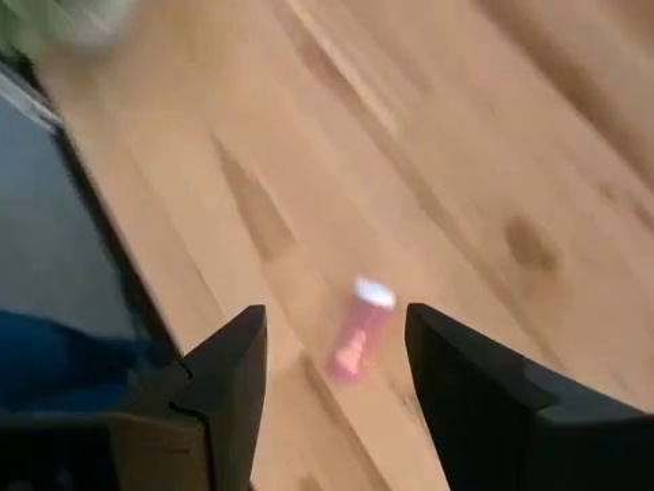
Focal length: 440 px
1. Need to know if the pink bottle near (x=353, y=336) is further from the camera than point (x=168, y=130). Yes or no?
no
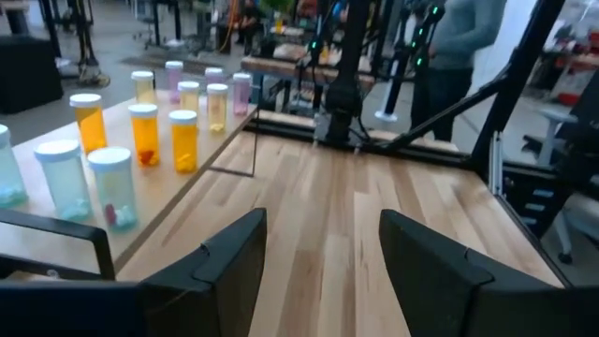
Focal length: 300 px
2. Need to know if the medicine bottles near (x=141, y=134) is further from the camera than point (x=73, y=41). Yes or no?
no
